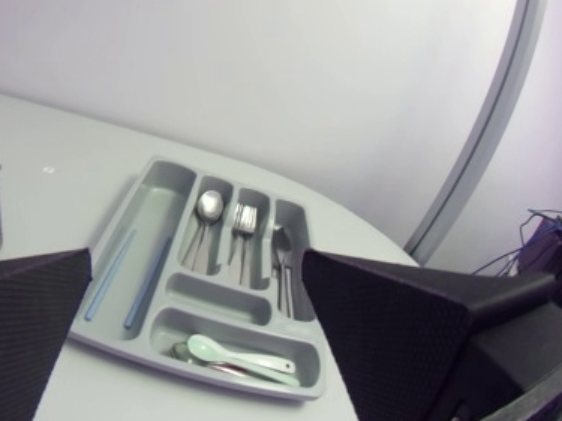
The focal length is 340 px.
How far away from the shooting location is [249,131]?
2.567 feet

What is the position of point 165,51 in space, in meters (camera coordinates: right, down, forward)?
(-0.239, -0.344, 0.648)

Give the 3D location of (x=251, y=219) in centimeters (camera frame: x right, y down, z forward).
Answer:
(-5.1, 1.5, 58.0)

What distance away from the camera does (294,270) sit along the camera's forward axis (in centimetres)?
51.8

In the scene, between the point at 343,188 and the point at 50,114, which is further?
the point at 343,188

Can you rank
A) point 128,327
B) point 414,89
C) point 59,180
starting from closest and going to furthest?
point 128,327 → point 59,180 → point 414,89

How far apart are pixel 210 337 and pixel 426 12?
32.23 inches

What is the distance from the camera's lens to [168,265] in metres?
0.374

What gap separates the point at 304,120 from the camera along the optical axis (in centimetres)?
78.9

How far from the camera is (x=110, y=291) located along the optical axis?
356mm

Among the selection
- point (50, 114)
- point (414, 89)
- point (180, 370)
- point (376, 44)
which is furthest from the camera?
point (414, 89)

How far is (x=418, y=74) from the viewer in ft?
2.506

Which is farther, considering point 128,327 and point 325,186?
point 325,186

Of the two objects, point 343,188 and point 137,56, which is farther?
point 343,188

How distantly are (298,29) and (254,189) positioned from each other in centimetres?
37.6

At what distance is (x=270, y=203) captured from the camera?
0.573 meters

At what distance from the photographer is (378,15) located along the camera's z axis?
2.208 ft

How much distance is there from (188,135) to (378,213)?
0.578 metres

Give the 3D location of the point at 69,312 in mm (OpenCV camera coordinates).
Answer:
(-55, 30, 77)

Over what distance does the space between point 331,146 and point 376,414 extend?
0.801m

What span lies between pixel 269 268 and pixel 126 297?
200mm

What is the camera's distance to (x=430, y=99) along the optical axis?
806 mm

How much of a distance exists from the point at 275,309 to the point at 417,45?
2.292ft
